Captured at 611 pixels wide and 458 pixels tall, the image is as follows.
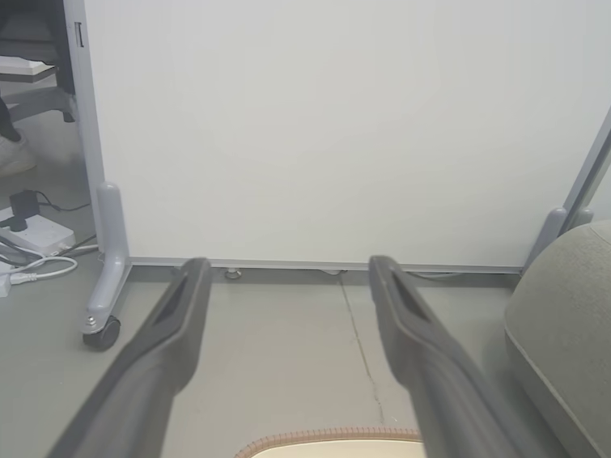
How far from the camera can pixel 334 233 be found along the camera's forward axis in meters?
0.807

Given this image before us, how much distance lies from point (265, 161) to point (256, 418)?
1.361 feet

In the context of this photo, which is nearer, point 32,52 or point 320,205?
point 320,205

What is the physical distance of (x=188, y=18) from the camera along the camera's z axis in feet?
1.795

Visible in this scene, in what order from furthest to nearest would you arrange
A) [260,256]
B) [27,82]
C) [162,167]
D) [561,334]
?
[27,82] → [260,256] → [162,167] → [561,334]

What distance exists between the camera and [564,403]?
0.552m

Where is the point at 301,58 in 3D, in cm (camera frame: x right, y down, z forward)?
(-0.7, -26.6, 60.5)

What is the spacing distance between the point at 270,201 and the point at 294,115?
6.77 inches

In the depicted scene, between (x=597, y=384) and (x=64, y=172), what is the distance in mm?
1401

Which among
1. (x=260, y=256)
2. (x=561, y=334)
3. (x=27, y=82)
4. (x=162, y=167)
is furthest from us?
(x=27, y=82)

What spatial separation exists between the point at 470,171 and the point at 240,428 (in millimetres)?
610

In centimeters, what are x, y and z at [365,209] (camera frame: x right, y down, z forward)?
(11.7, -3.8, 78.7)

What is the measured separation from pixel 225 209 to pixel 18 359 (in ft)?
1.364

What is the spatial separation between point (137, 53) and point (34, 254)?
0.539m

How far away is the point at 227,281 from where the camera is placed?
858mm

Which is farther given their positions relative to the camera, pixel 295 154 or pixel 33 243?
pixel 33 243

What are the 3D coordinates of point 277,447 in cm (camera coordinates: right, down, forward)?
(-3.0, 22.6, 41.4)

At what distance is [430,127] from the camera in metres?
0.708

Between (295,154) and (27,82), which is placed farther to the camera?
(27,82)

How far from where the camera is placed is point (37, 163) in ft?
4.124

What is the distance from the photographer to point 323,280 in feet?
2.965

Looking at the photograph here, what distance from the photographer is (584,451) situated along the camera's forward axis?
1.734 ft

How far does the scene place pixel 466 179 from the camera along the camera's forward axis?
0.783 meters
